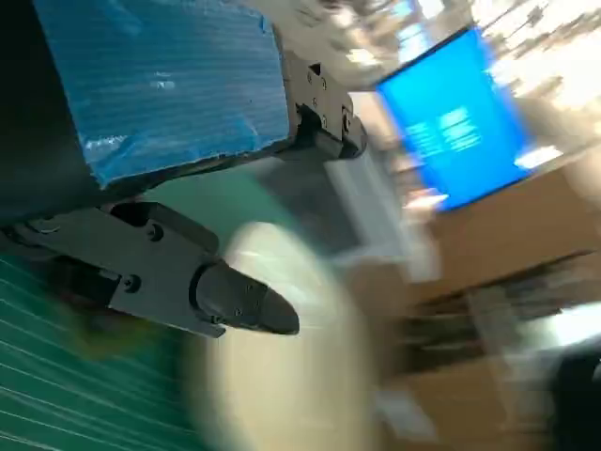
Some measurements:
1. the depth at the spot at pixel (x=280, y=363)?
0.40 meters
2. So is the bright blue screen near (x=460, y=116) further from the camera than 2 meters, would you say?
No
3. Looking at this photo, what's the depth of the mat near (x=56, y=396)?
0.20 meters
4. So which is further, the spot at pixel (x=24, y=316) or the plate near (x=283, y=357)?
The plate near (x=283, y=357)
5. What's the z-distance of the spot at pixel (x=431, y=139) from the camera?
1.27 meters
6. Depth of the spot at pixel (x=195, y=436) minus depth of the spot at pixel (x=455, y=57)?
-0.88 meters
